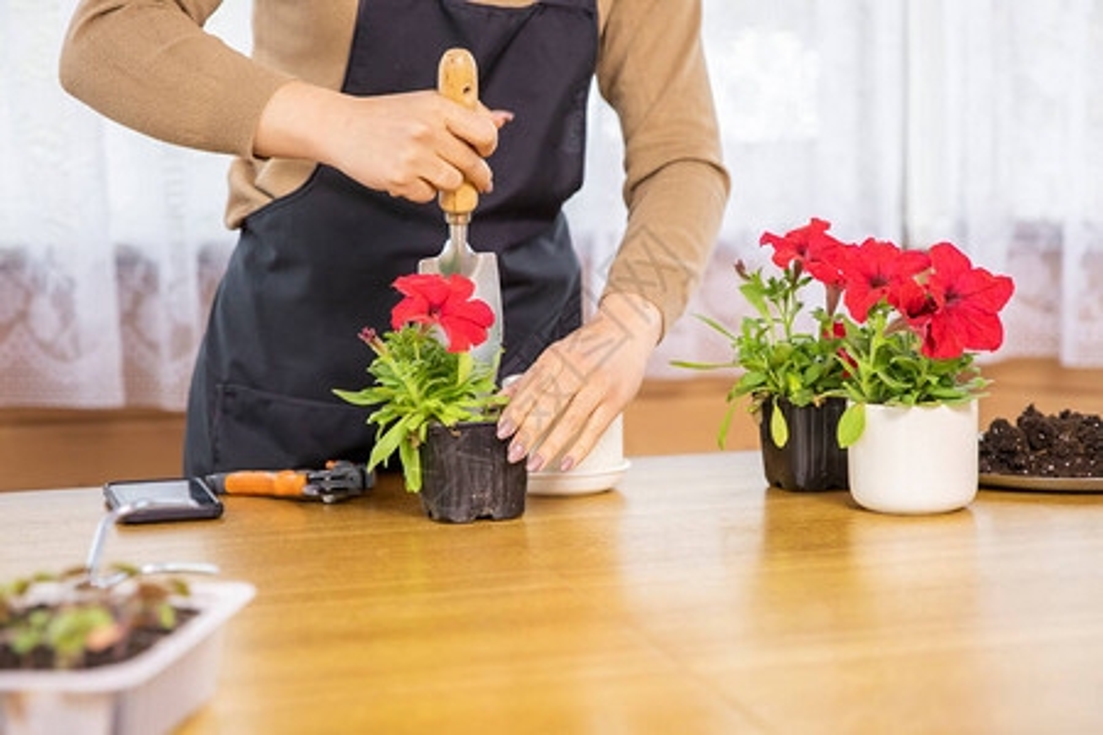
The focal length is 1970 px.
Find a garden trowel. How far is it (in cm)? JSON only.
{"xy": [462, 214], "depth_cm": 176.9}
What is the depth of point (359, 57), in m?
2.008
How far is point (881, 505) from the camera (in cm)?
171.3
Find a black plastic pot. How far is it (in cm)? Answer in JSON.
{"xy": [469, 474], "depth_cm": 168.2}
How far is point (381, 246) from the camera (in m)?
2.031
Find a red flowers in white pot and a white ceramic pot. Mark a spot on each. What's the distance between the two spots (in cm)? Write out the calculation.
Red flowers in white pot: pixel (910, 368), depth ≈ 172.8 cm
White ceramic pot: pixel (915, 459), depth ≈ 170.6 cm
Gap across the image ≈ 7.8 cm
Depth gap = 172.8 − 170.6 = 2.2 cm
Distance = √(gap across the image² + depth gap²) = √(7.8² + 2.2²) = 8.1 cm
